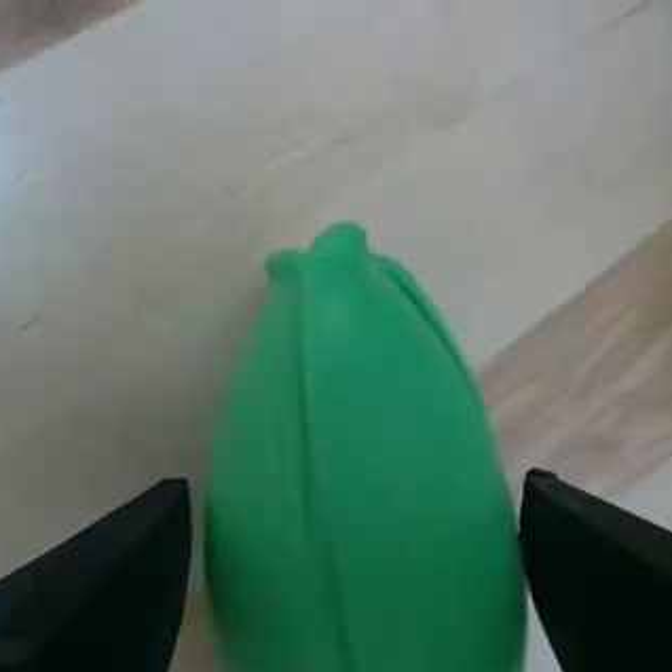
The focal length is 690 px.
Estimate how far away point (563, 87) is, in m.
0.141
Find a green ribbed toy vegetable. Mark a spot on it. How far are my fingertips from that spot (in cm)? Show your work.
Where the fingertips would meet: at (351, 507), depth ~ 11.0 cm
Green ribbed toy vegetable: at (362, 558), depth ~ 9.4 cm
Forward = object depth - fingertip depth = 9.4 - 11.0 = -1.6 cm
Right of the fingertips ~ 0.0 cm
Down from the fingertips ~ 0.4 cm
Straight-line distance = sqrt(forward**2 + right**2 + down**2) = sqrt((-1.6)**2 + 0.0**2 + 0.4**2) = 1.6 cm
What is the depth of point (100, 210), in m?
0.112
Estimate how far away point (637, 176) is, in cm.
14.9
